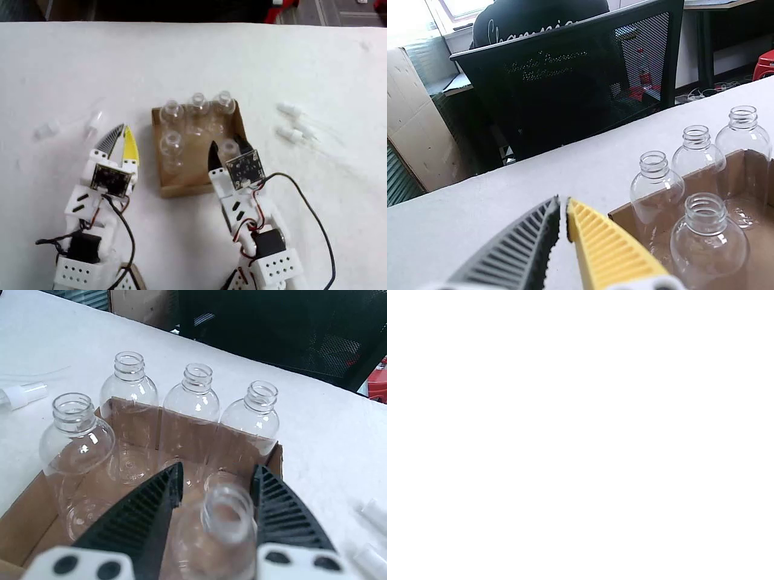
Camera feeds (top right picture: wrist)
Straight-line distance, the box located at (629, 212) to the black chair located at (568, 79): 46.7 cm.
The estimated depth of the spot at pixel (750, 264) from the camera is 23.3 cm.
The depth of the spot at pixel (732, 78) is 253.1 cm.
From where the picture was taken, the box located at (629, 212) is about 26.7 cm away.
